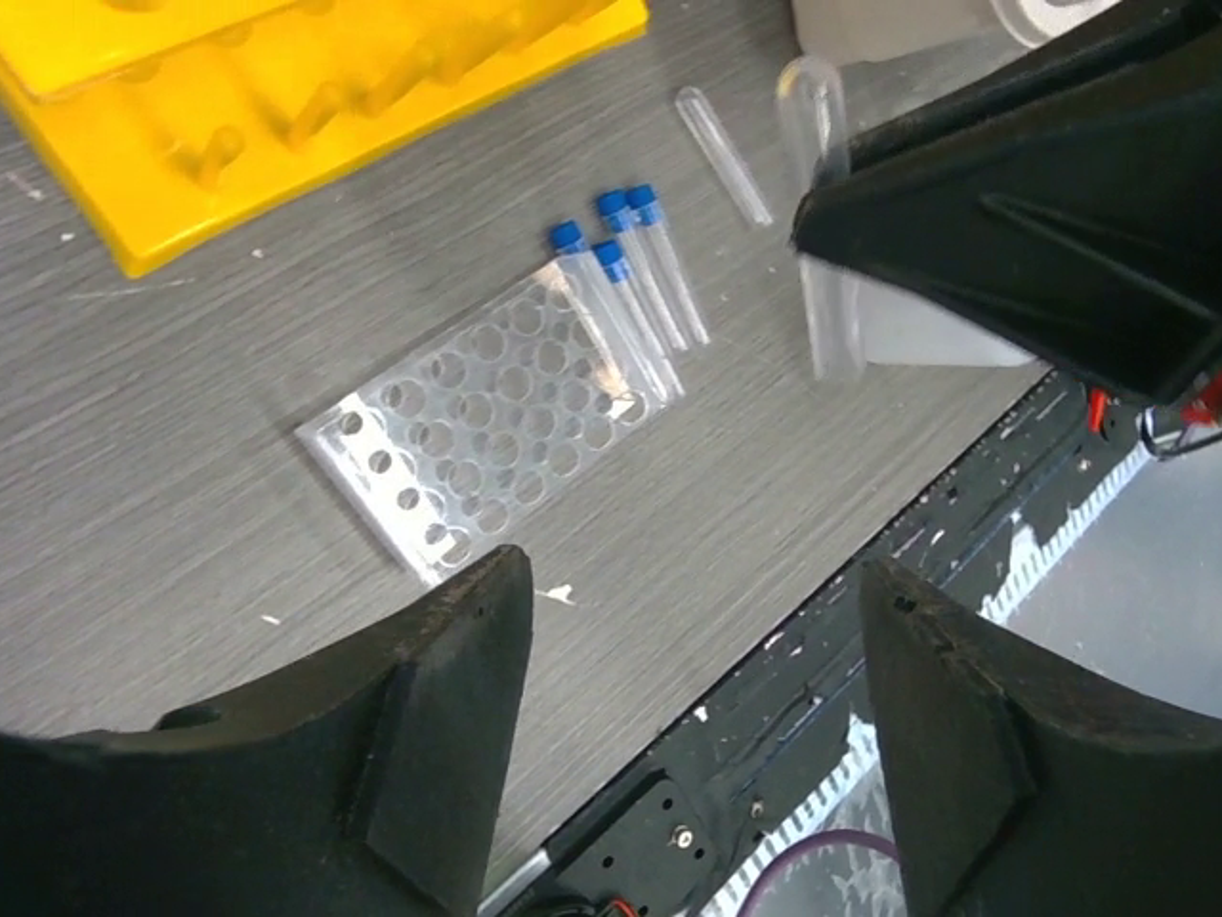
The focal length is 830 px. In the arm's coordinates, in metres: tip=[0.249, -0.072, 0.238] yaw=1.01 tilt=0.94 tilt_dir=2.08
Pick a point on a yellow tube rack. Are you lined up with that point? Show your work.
Yellow tube rack: pixel (186, 142)
Spot straight below the gripper: (400, 468)
Offset right in the image ~ -0.070 m
Offset up in the image ~ 0.114 m
Image right, in the arm's axes = (cos(yaw), sin(yaw)) = (cos(1.01), sin(1.01)) = (0.532, 0.847)
Image up, in the arm's axes = (-sin(yaw), cos(yaw)) = (-0.847, 0.532)
Move = offset right * image right + offset up * image up = -0.070 * (0.532, 0.847) + 0.114 * (-0.847, 0.532) = (-0.134, 0.001) m
Goal = tip + move = (0.249, -0.072) + (-0.134, 0.001) = (0.115, -0.071) m
Distance to move = sqrt((-0.134)**2 + 0.001**2) = 0.134 m
Lined up (within 0.02 m)? 0.134 >= 0.02, so no
